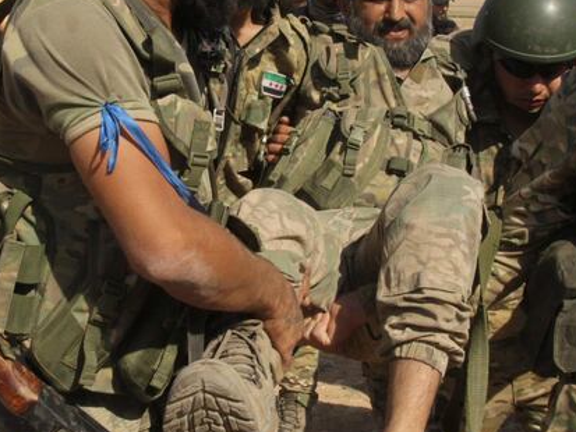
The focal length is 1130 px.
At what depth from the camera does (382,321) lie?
122 inches

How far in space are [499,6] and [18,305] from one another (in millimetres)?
2737

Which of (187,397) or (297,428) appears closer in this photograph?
(187,397)

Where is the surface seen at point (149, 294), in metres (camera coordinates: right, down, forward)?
(-0.32, 0.18, 2.62)

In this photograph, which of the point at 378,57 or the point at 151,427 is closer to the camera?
the point at 151,427

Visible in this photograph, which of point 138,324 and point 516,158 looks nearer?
point 138,324

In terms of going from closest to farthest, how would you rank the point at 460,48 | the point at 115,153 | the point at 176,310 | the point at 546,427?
1. the point at 115,153
2. the point at 176,310
3. the point at 546,427
4. the point at 460,48

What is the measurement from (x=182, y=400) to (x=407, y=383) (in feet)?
2.60

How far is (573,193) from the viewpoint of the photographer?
11.7 ft

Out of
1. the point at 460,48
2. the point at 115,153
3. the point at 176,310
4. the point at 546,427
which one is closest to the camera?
the point at 115,153

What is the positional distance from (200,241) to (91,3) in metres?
0.54

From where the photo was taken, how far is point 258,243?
2798 millimetres

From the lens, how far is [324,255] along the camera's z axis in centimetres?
317

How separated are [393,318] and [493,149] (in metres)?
1.82

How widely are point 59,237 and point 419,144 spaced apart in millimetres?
2378

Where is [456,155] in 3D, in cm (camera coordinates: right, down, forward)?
(68, -24, 453)

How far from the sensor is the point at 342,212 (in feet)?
12.0

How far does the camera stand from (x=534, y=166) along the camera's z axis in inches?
140

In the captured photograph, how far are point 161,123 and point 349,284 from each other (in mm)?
1203

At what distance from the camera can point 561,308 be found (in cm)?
347

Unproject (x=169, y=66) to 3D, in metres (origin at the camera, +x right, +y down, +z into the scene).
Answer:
(-0.26, -0.33, 2.45)

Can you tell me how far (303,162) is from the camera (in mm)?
4545

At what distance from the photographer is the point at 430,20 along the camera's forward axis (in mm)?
5300
